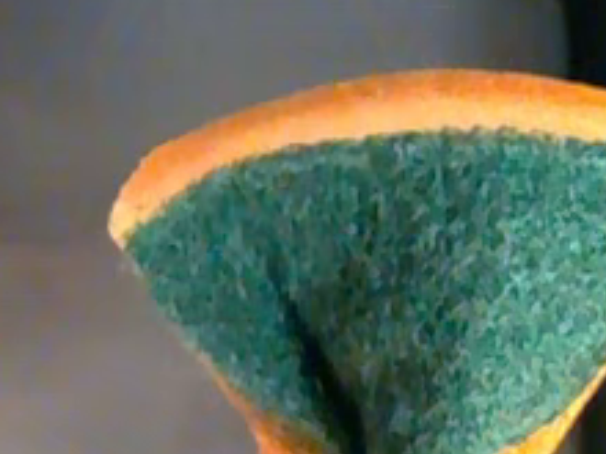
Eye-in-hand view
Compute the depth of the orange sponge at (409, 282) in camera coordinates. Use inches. about 3.1 inches
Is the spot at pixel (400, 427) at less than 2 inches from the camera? no
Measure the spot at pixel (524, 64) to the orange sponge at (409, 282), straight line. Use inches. about 6.0 inches
